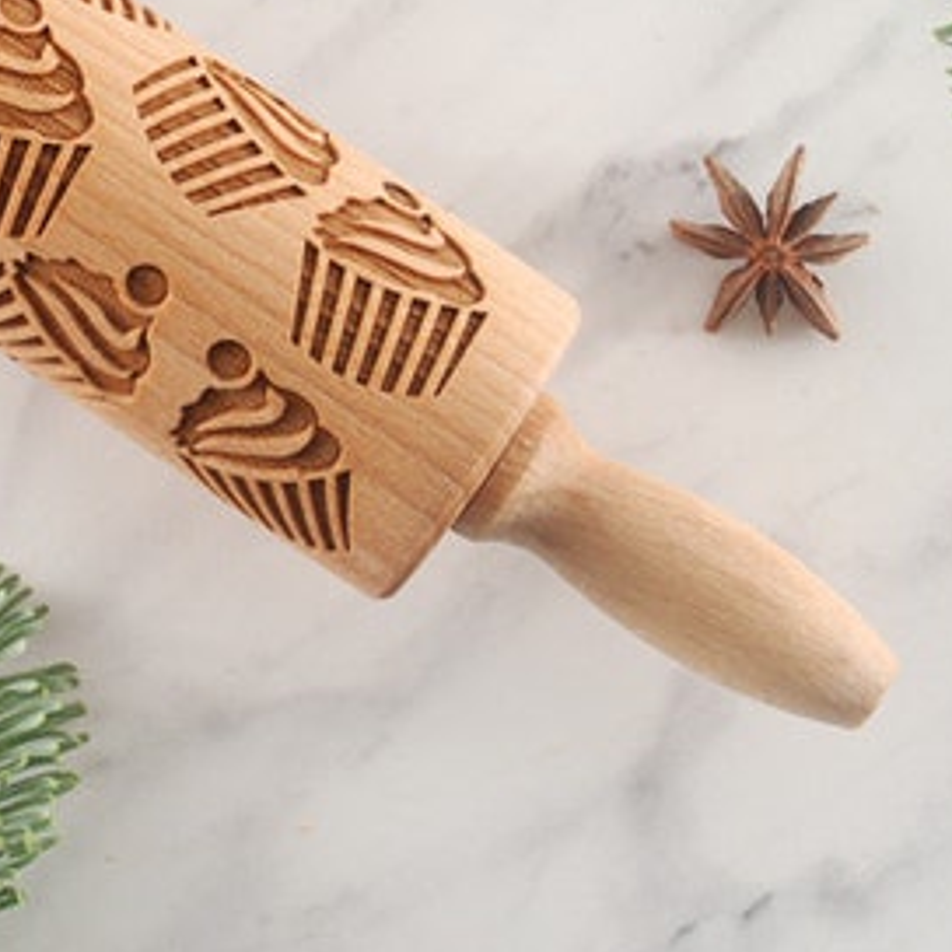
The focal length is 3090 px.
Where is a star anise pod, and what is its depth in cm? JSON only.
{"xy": [771, 246], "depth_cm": 38.2}
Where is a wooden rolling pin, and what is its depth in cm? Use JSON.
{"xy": [78, 187], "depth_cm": 34.4}
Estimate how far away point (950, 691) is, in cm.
39.0
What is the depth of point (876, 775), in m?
0.39
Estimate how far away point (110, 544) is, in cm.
38.9
